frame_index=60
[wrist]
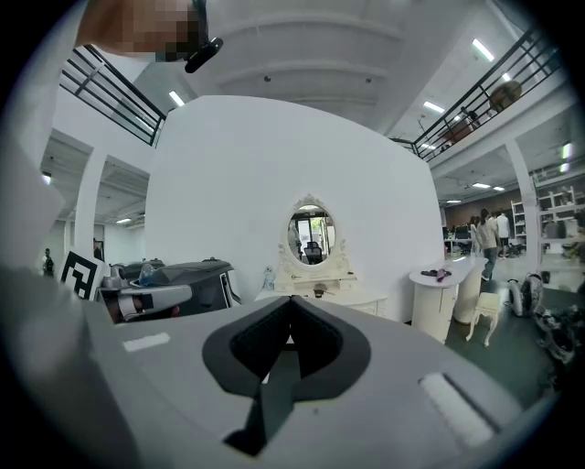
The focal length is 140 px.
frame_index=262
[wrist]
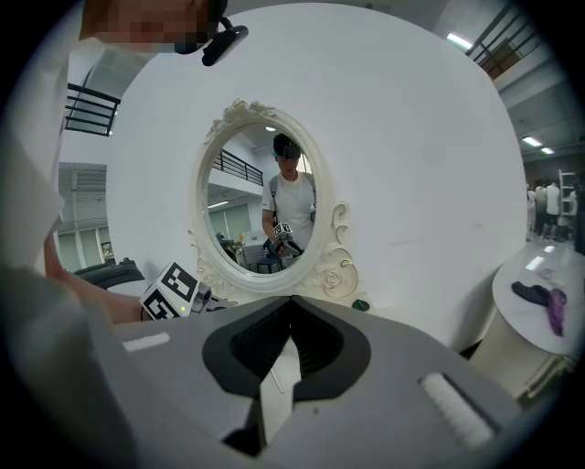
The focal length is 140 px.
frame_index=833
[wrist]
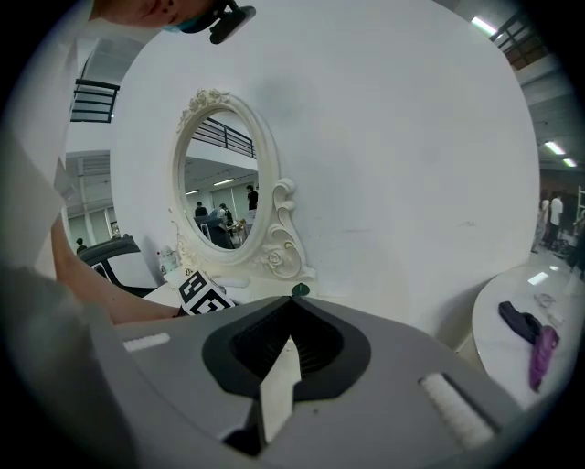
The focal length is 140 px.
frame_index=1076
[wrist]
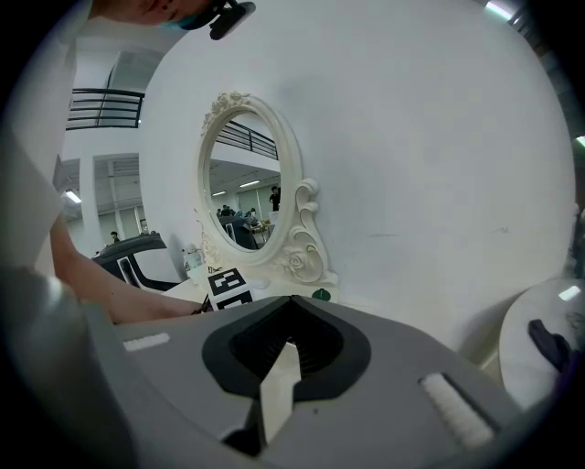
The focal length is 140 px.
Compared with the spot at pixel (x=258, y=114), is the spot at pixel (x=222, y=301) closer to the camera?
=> yep
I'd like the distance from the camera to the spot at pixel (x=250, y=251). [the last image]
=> Its depth is about 0.56 m.
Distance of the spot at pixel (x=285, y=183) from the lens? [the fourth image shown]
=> I'd estimate 0.38 m.
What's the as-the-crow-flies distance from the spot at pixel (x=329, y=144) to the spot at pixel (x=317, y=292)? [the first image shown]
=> Around 1.50 m, point to point.
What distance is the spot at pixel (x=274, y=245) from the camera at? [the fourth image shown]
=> Depth: 0.46 m.
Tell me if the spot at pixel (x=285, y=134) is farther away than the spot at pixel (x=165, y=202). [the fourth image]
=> nope
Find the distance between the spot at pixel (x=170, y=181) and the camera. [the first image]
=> Maybe 1.46 m.
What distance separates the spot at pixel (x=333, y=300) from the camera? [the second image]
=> 0.43 m from the camera.
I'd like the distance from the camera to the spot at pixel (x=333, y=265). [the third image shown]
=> Maybe 0.45 m.
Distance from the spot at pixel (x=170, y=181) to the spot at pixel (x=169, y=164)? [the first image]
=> 0.31 m or so.
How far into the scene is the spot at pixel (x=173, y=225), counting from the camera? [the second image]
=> Close to 0.55 m.
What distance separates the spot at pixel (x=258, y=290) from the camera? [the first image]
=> I'd estimate 1.29 m.
